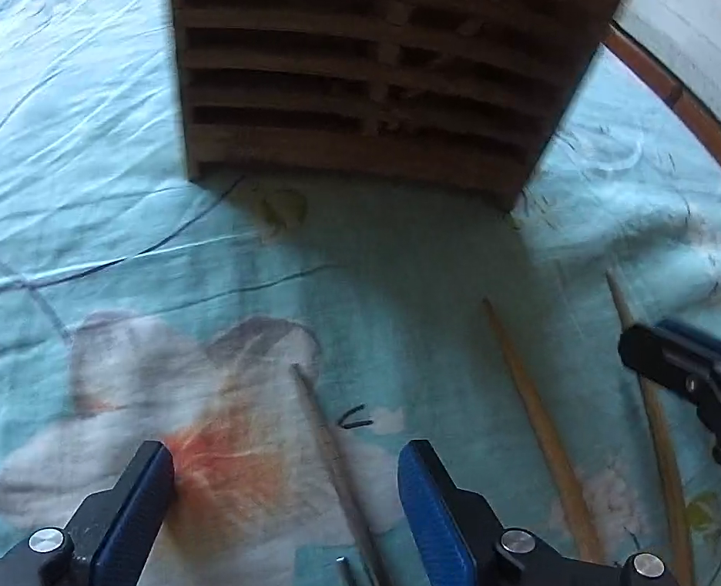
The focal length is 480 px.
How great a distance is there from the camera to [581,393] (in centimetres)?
15.5

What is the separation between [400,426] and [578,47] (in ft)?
0.46

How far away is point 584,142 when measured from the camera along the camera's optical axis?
0.26 metres

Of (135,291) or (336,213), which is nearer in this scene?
(135,291)

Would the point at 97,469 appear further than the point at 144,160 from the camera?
No

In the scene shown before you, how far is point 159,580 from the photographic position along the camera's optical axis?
0.09 metres

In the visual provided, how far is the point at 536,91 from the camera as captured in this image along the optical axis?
0.15 metres

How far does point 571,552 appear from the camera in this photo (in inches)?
4.77

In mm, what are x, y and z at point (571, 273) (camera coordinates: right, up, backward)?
(90, 9, -188)

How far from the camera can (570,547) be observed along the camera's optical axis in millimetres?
122

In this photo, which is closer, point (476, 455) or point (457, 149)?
point (476, 455)

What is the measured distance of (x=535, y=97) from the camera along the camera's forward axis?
0.15 m

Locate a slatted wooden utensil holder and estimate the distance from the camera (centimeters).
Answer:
[383, 55], 13.9 centimeters

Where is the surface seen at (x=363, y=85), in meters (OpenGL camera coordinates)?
(0.003, 0.070, -0.151)

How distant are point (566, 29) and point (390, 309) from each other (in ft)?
0.38

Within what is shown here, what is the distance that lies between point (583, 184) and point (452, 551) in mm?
212

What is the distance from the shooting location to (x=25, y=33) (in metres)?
0.23

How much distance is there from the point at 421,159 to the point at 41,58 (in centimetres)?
22.9
